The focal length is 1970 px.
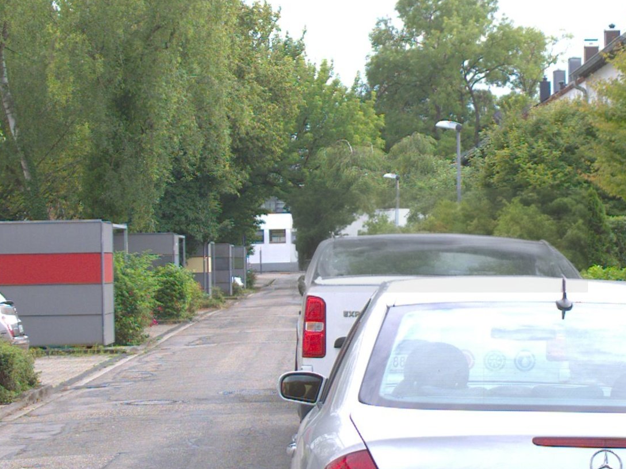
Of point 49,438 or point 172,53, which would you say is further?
point 172,53

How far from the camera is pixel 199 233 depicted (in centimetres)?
5678

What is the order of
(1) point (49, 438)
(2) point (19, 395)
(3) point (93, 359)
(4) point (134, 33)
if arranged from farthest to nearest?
1. (4) point (134, 33)
2. (3) point (93, 359)
3. (2) point (19, 395)
4. (1) point (49, 438)

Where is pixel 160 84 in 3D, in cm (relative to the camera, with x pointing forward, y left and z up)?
(4928, 381, 374)

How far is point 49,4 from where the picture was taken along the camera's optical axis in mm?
48101

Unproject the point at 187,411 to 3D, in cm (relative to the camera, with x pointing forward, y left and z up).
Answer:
(2008, 128, -180)

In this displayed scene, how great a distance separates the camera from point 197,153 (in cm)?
5306

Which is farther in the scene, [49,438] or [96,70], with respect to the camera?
[96,70]

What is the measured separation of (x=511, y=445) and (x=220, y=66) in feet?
155

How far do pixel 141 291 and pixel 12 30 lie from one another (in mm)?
14794

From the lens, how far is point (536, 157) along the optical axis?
115 ft

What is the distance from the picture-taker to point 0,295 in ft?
93.7

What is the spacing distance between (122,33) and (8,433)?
30.0m

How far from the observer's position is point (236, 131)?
173ft

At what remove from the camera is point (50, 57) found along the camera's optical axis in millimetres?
53300

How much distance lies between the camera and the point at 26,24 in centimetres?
5058

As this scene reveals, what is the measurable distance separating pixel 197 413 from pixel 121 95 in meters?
29.4

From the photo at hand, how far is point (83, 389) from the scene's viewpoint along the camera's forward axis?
83.8 ft

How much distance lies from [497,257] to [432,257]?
435 mm

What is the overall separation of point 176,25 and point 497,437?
44108 millimetres

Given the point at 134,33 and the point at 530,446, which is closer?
the point at 530,446

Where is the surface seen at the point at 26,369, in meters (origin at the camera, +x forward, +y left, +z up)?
(22.31, 3.25, -1.52)

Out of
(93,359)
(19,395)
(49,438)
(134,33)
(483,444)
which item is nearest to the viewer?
(483,444)
